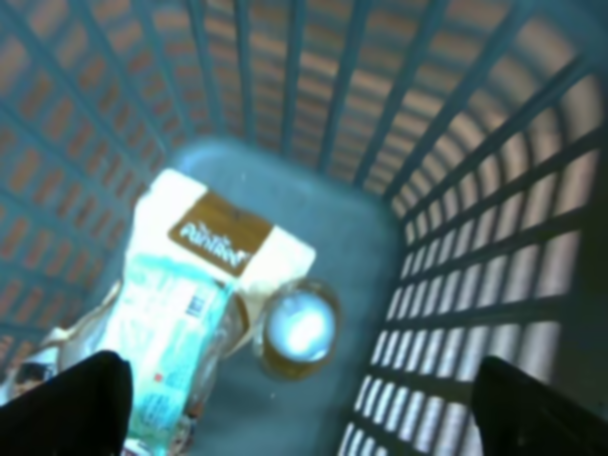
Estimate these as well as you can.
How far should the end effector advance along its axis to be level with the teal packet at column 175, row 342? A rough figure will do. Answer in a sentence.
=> Projected onto the approach axis, the distance from the fingertips to the teal packet at column 175, row 342 comes to 16 cm.
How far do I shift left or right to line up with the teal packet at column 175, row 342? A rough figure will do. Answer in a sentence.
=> The left/right displacement of the teal packet at column 175, row 342 relative to the tool tip is 9 cm left.
